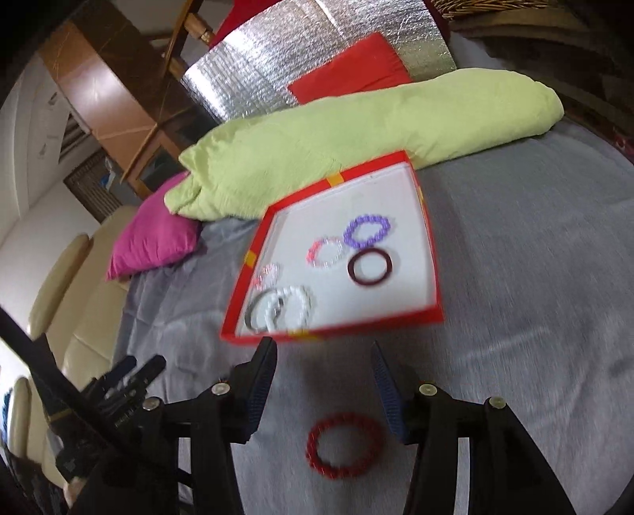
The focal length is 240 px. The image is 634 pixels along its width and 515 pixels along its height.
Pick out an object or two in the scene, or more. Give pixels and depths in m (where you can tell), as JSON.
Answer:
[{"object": "red bead bracelet", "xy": [342, 444]}, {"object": "red tray", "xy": [340, 329], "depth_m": 0.207}]

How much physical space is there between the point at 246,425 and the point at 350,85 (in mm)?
895

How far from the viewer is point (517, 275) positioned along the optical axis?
0.161m

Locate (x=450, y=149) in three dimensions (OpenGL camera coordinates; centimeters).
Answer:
(18.6, 18.8, -27.9)

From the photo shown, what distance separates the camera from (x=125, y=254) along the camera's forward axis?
1.835 feet

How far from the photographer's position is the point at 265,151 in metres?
0.382

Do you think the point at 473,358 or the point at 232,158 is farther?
the point at 232,158

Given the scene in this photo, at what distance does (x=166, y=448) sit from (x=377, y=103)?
0.443 m

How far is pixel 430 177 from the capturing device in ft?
0.967

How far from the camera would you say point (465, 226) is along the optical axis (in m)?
0.220

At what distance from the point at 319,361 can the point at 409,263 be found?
12.9cm

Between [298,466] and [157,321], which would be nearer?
[298,466]

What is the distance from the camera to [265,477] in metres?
0.169

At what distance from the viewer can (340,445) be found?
162 mm

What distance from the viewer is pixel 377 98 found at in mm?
310

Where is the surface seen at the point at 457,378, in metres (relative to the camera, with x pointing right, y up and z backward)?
(0.100, -0.072, -0.148)

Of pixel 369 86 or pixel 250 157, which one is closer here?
pixel 250 157

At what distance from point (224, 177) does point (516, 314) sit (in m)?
0.500
